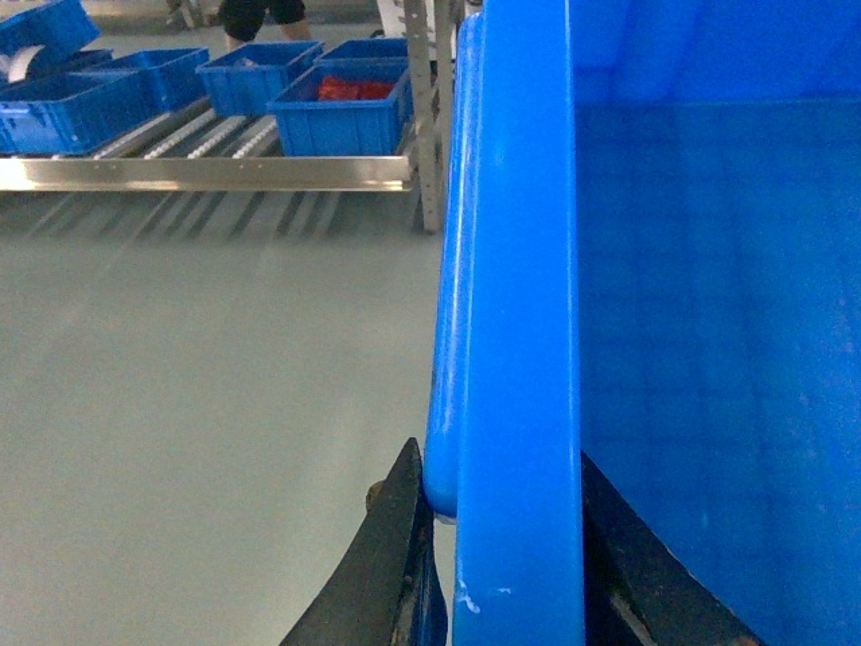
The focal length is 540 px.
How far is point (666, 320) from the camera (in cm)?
23.5
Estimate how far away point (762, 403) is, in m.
0.220
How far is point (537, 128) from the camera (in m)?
0.080
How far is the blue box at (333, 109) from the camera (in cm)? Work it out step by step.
Physical span: about 39.1 cm
Endpoints: (269, 109), (408, 109)
Span in pixels = 408 - 269 = 139 px
Depth = focal length * physical span / span in pixels = 540 * 39.1 / 139 = 151.9 cm
